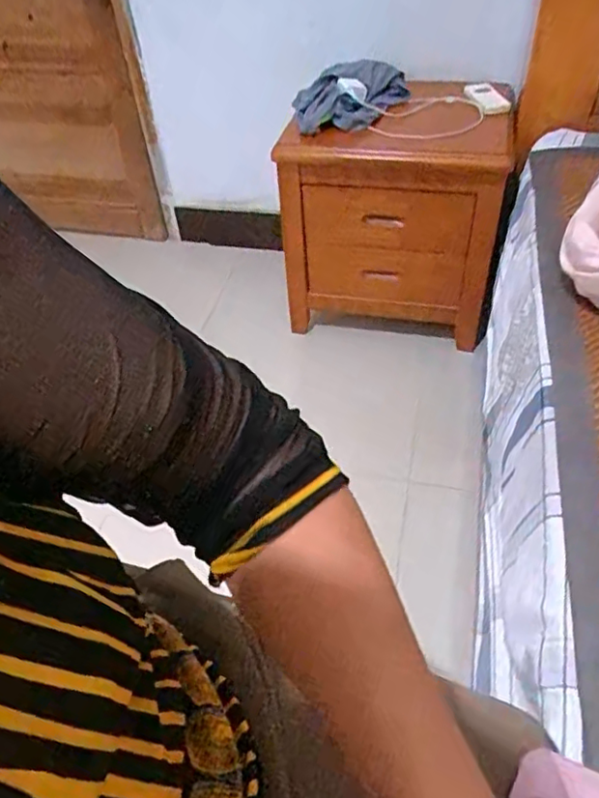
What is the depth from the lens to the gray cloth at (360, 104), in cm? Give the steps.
Opposite edges: (292, 106), (406, 86)
Actual size parallel to the image plane ≈ 27.2 cm
Size in pixels = √((406 - 292)² + (106 - 86)²) = 116 px
Focal length ≈ 590 px
Distance from the camera = focal length × actual size / size in pixels = 590 × 27.2 / 116 = 138.3 cm
